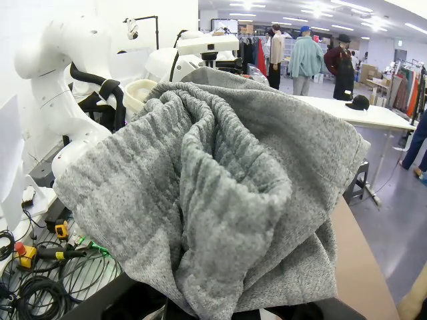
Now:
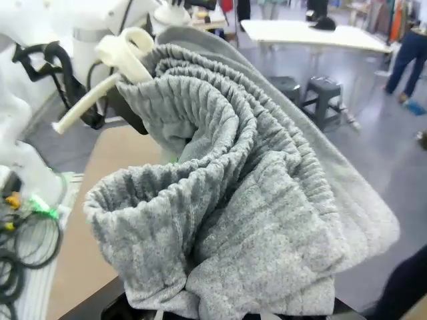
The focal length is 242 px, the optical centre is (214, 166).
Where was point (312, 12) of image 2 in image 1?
[350, 91]
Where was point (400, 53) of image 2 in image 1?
[418, 129]
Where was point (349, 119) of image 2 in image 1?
[371, 194]
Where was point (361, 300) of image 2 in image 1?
out of view
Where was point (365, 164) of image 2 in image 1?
[384, 235]
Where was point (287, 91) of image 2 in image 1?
hidden
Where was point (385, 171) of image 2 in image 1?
[402, 241]
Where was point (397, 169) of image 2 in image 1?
[413, 239]
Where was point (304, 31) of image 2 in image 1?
[342, 109]
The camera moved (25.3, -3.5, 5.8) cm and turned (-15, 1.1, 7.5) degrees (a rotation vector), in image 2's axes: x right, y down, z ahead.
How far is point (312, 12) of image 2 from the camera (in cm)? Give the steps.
Match in image 1: (350, 91)
Lens distortion: too large to triangulate
Depth by eye ≈ 157.4 cm
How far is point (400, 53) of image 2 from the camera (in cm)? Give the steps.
Match in image 1: (418, 129)
Lens distortion: too large to triangulate
Depth by eye ≈ 203.6 cm
